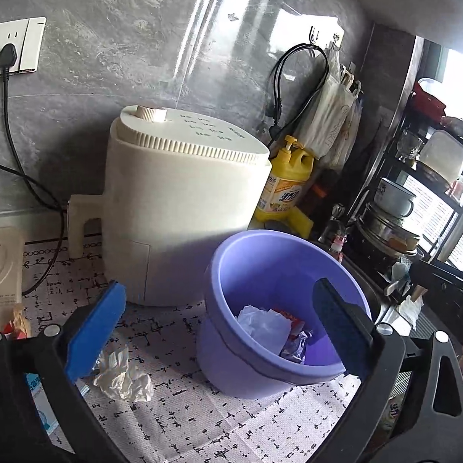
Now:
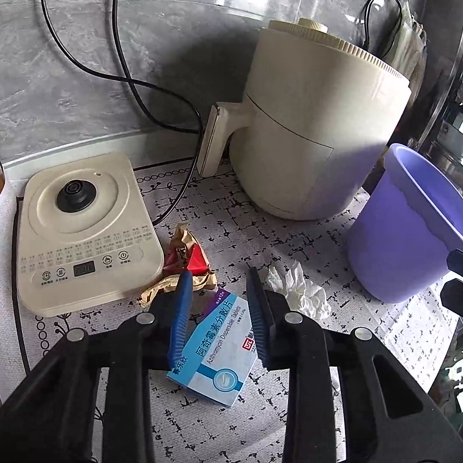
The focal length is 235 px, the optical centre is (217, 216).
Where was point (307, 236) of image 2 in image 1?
[156, 322]
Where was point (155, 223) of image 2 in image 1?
[26, 293]
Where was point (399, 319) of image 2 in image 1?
[259, 414]
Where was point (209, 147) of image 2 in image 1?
[68, 233]
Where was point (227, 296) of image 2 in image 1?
hidden
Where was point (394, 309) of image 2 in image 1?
[255, 403]
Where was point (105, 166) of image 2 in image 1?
[3, 238]
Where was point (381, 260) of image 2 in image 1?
[211, 359]
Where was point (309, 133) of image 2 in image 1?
[124, 231]
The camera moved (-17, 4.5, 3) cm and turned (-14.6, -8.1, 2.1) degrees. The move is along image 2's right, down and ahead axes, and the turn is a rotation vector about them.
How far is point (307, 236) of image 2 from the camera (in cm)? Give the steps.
In image 1: (156, 322)
Lens distortion: too large to triangulate
Depth by eye ≈ 32.6 cm
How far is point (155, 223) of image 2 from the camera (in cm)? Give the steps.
In image 1: (26, 293)
Lens distortion: too large to triangulate
Depth by eye ≈ 28.5 cm
